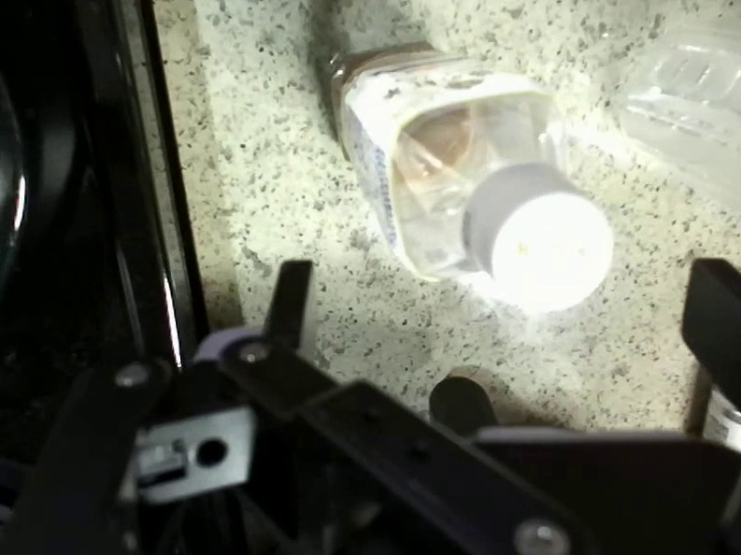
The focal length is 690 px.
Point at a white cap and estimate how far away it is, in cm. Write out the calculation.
Position in the image: (536, 234)
Opposite edges: (481, 185), (590, 294)
Apparent span = √((590 − 481)² + (294 − 185)²) = 154 px
Physical span ≈ 3.6 cm
Distance from the camera = focal length × physical span ÷ apparent span = 690 × 3.6 ÷ 154 = 16.1 cm
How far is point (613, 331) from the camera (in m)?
0.423
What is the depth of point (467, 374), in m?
0.416
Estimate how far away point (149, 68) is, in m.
0.312
